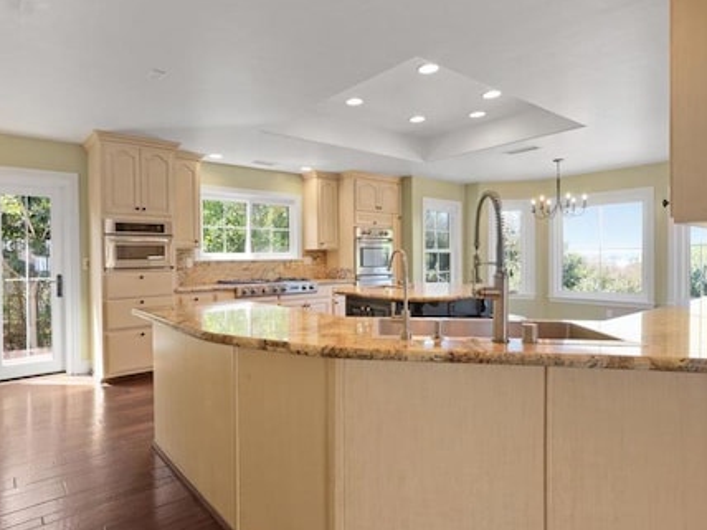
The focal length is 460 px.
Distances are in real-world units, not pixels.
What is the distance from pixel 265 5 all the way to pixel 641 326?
229 cm

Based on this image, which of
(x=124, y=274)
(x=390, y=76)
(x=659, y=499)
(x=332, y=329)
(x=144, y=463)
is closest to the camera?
(x=659, y=499)

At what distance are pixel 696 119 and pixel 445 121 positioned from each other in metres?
3.50

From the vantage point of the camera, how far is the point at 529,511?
159 centimetres

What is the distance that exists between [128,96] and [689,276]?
22.6 feet

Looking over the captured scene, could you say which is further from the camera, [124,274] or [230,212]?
[230,212]

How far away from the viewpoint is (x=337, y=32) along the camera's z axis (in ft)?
8.20

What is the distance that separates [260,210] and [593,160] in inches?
175

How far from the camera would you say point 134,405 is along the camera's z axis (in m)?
3.65

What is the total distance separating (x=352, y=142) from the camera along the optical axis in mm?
5100

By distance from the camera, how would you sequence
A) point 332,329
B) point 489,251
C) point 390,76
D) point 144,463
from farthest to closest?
point 489,251
point 390,76
point 144,463
point 332,329

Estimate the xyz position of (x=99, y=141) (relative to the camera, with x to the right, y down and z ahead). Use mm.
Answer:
(-2453, -1193, 4127)

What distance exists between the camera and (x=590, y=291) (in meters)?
7.33

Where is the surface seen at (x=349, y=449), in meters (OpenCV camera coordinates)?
(-0.03, 0.66, 1.65)

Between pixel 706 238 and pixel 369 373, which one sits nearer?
pixel 369 373

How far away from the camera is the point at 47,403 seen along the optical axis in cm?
360

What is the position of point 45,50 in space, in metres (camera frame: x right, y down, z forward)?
(-1.83, -1.27, 2.50)

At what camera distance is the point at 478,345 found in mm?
1633

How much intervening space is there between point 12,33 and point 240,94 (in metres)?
1.47

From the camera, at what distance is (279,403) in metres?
1.77

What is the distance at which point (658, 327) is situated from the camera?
2.08 metres

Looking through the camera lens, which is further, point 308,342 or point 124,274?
point 124,274

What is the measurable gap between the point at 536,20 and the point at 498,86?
0.91 meters
